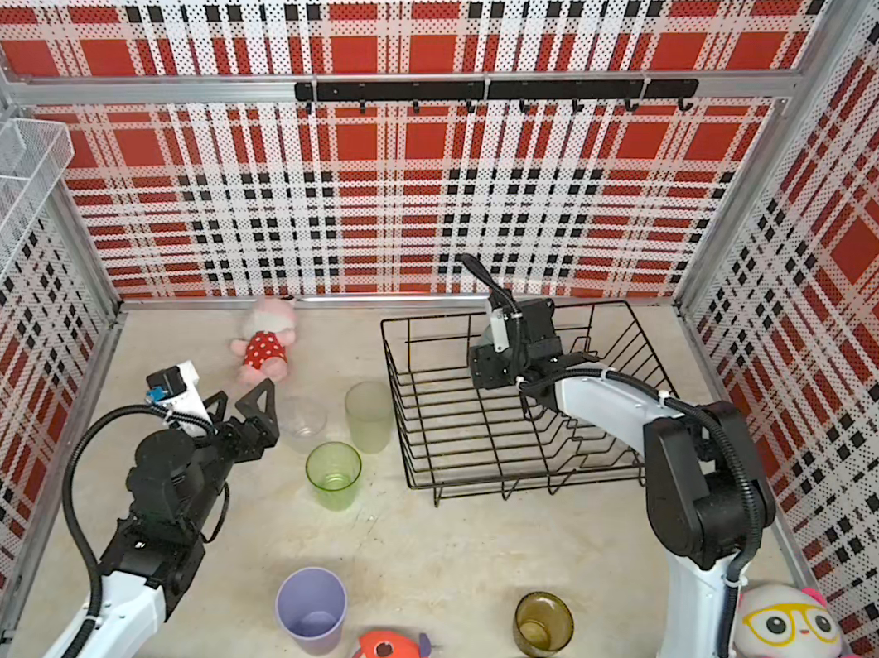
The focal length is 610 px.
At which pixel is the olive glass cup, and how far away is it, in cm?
(543, 625), 83.4 cm
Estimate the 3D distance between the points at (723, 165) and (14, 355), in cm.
121.5
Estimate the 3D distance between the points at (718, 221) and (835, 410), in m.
0.40
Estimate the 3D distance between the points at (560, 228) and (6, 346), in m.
0.99
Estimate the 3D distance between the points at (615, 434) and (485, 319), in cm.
33.8
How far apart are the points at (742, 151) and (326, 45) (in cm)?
71.3
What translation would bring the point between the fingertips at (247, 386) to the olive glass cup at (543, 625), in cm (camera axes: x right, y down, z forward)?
39.6, 33.0, 5.1
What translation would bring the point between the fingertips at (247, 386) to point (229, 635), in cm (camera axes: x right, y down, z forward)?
-3.5, 34.3, 4.9
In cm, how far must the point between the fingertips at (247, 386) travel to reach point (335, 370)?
35.9
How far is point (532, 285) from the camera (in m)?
1.27
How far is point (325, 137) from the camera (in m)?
1.00
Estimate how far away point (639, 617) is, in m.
0.85
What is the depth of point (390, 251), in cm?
121.4
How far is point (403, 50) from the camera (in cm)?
88.9
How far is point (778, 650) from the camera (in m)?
0.75
